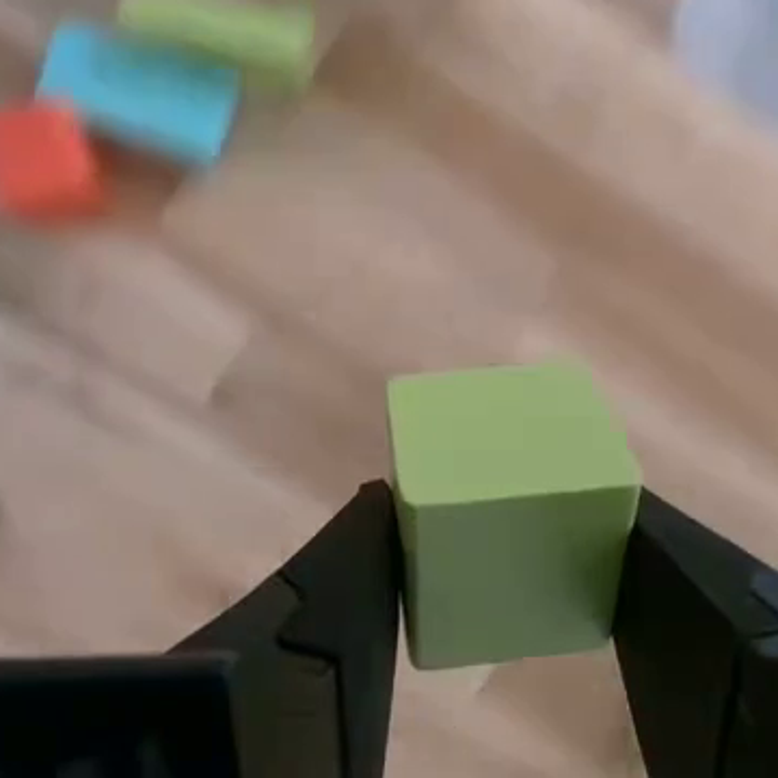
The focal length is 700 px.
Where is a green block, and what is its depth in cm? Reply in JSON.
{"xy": [517, 472], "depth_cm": 8.4}
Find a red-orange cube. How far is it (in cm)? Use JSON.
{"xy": [42, 176], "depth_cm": 22.8}
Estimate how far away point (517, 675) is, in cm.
26.9
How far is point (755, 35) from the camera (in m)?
0.29
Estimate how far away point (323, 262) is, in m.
0.27
